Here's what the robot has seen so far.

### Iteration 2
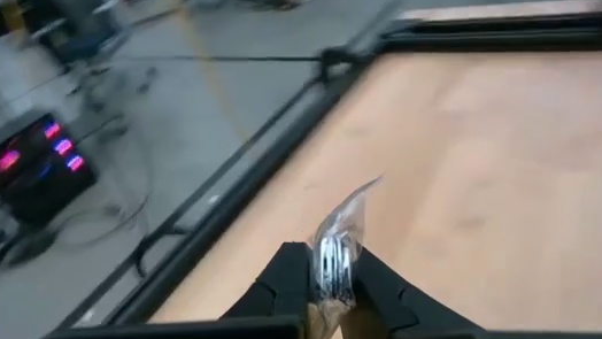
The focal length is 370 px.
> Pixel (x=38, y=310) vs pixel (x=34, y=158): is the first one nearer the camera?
yep
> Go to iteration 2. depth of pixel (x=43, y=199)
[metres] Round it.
2.0 m

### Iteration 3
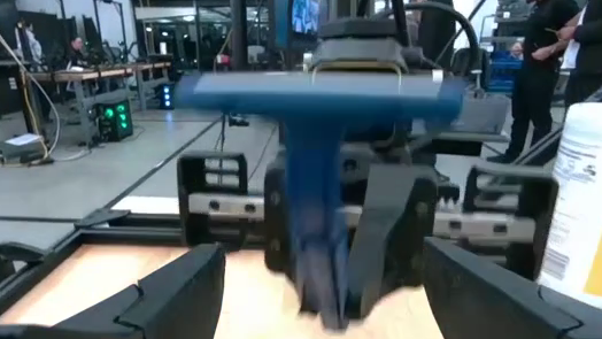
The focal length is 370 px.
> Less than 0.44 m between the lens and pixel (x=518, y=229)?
yep
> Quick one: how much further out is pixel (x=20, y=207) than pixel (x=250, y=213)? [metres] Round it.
2.4 m
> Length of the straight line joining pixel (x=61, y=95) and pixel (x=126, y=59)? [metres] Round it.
1.2 m
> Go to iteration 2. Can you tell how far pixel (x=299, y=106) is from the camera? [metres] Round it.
2.3 m
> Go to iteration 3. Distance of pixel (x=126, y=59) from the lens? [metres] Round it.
5.0 m

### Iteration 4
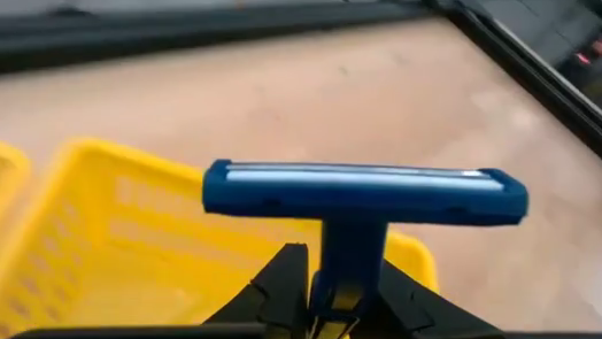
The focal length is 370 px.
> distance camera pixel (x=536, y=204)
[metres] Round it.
0.3 m

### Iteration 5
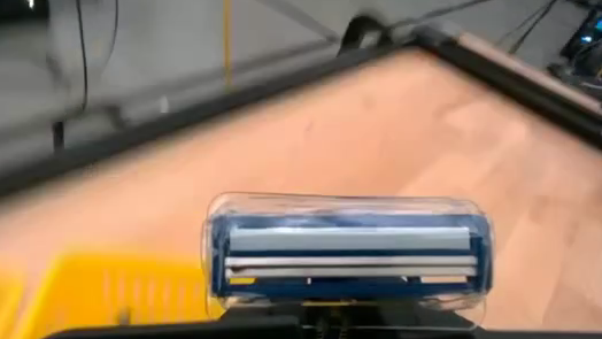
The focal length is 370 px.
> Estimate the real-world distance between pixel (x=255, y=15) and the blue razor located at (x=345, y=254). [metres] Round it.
2.8 m
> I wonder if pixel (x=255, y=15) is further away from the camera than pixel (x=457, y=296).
yep
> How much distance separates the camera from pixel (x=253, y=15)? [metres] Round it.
2.6 m
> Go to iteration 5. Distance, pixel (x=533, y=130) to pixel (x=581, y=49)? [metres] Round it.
3.4 m
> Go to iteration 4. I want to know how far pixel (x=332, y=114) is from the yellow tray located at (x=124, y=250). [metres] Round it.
0.2 m
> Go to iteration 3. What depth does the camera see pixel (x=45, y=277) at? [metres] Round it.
0.4 m
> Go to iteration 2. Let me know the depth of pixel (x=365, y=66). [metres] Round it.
0.5 m
